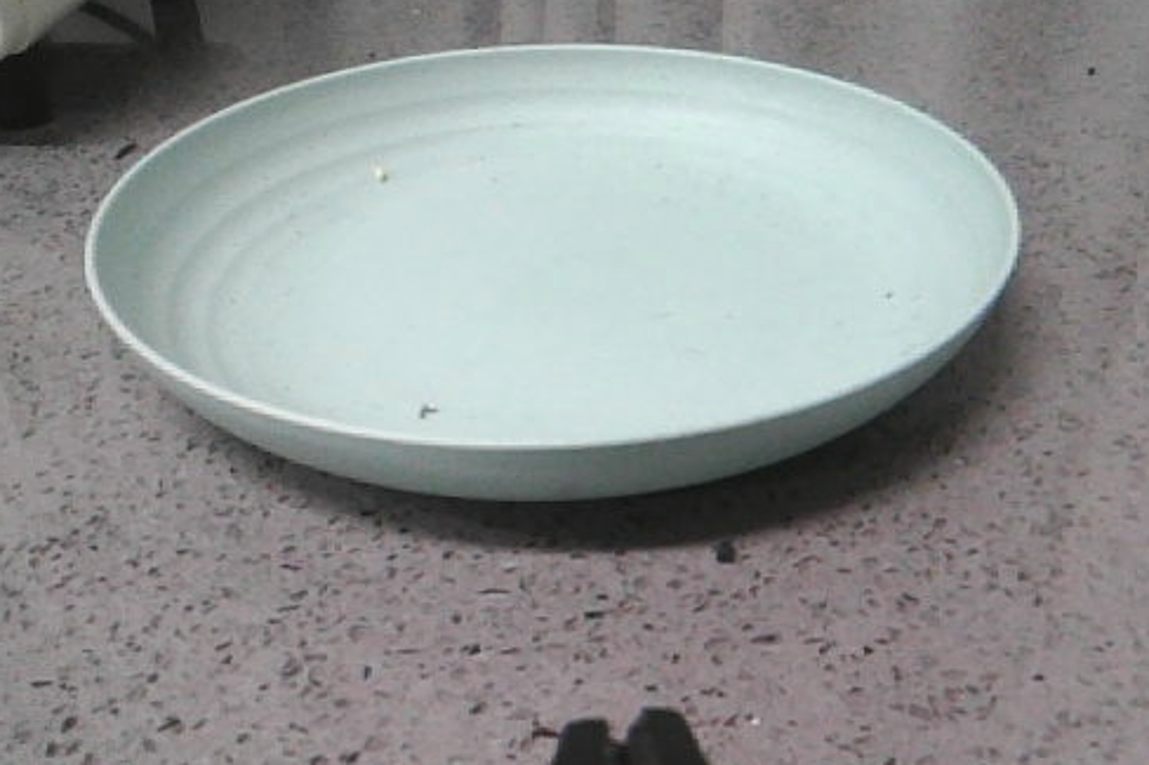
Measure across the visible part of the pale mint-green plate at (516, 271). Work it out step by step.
Real size ≈ 18.4 cm
Edges: (88, 271), (1008, 271)
Size in pixels = 1008 − 88 = 920 px
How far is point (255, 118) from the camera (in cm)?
30.3
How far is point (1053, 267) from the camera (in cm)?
28.8
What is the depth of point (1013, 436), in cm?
23.2
